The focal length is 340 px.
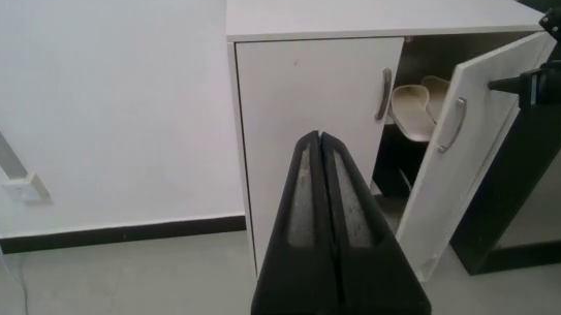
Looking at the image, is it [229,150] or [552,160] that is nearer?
[552,160]

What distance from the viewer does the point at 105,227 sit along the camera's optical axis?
1.008 meters

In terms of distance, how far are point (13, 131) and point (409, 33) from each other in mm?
842

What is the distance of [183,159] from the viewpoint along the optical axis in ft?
2.893

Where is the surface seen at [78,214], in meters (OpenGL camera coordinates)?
(-0.566, -0.159, -0.964)

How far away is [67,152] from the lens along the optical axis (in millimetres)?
827

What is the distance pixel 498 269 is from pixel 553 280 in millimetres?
165

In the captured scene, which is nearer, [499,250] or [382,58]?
[382,58]

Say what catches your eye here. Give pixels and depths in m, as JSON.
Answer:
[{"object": "cabinet", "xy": [304, 102], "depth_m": 0.499}, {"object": "slippers", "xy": [416, 107], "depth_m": 0.639}]

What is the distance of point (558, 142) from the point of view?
638 mm

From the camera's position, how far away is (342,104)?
51.3 centimetres

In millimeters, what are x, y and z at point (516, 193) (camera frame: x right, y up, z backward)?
(539, -83, -751)

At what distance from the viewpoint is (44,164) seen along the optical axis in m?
0.841

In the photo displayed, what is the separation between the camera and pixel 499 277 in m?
0.981

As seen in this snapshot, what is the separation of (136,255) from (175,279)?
0.485ft

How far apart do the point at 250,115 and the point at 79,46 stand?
0.421 meters

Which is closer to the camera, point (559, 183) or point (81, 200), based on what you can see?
point (559, 183)

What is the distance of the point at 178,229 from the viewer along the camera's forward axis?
104.1cm
